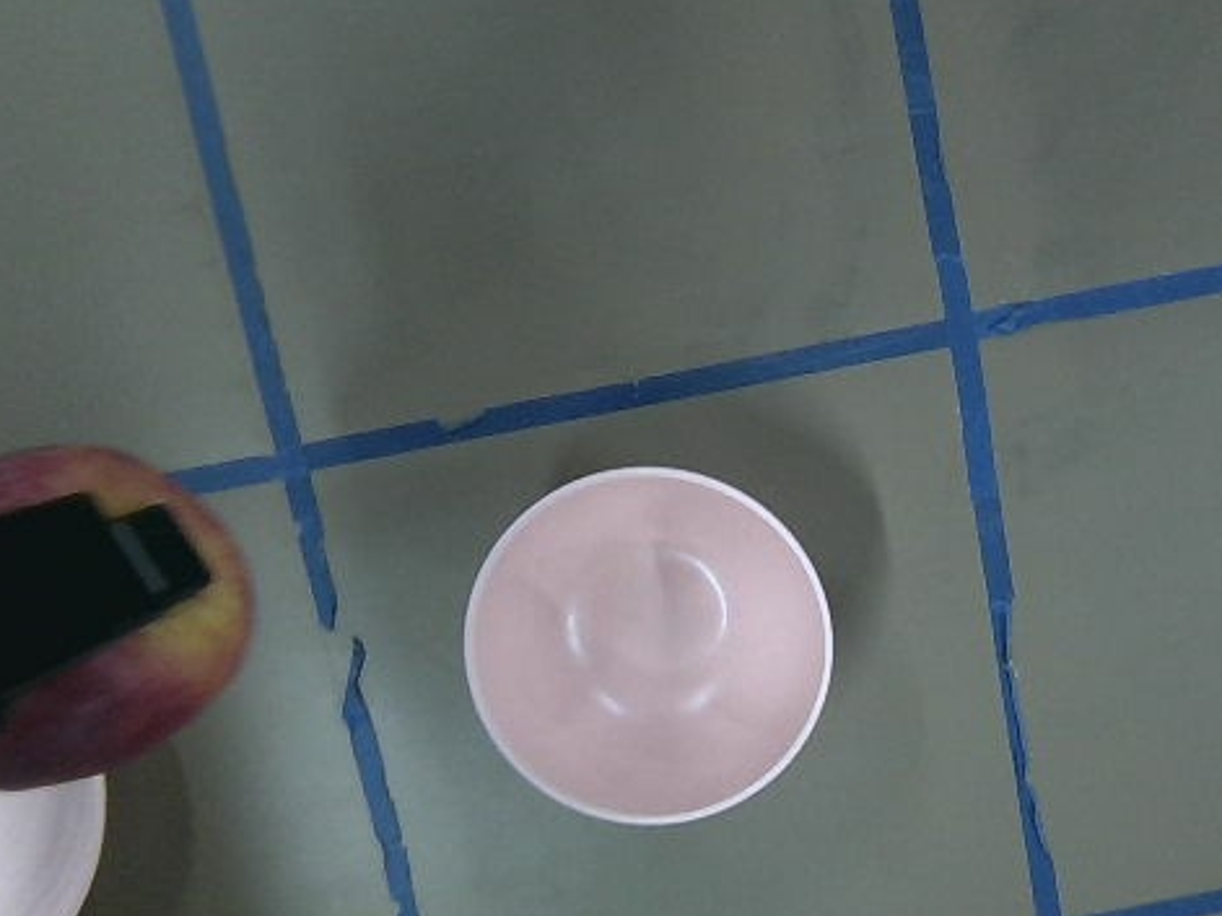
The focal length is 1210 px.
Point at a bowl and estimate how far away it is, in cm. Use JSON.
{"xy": [649, 618], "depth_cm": 48.3}
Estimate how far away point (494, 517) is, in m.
0.48
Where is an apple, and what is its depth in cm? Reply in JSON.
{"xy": [92, 720], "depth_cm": 29.6}
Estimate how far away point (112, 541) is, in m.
0.25
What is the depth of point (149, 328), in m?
0.46
